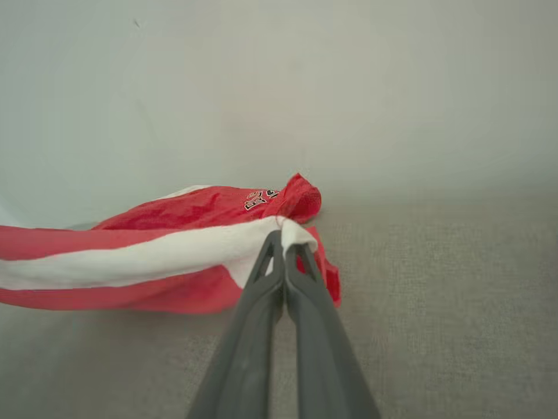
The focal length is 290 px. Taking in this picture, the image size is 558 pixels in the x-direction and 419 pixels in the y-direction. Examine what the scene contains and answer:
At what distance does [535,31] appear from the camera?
28.5 cm

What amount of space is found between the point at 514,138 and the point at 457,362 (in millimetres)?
322

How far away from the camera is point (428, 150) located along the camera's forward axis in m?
0.395

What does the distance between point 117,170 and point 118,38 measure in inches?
10.87

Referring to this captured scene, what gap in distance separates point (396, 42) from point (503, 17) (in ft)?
0.355

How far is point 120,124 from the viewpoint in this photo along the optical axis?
56.4 centimetres

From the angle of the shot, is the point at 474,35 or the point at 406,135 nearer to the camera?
the point at 474,35

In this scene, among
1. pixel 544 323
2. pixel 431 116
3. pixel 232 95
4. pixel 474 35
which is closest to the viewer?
pixel 544 323

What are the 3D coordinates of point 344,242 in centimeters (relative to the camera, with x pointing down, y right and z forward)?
(3.5, 6.8, 29.4)

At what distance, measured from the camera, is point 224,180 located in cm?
55.5

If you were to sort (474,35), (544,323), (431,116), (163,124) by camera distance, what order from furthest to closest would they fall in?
(163,124)
(431,116)
(474,35)
(544,323)

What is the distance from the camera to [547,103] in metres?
0.315

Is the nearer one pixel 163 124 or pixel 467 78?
pixel 467 78

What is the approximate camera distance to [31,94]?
0.600 metres

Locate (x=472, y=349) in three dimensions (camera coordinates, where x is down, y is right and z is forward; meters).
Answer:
(0.090, 0.125, 0.169)

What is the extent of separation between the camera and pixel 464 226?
260 mm

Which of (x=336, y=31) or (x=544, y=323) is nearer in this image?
(x=544, y=323)

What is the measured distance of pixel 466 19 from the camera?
30.2cm

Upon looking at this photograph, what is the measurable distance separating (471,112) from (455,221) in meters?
0.171

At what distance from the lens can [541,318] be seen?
0.551 feet

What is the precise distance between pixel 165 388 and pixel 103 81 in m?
0.514

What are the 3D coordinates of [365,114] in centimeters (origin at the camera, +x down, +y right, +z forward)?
(-13.1, 12.0, 39.7)

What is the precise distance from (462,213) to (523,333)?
5.36 inches
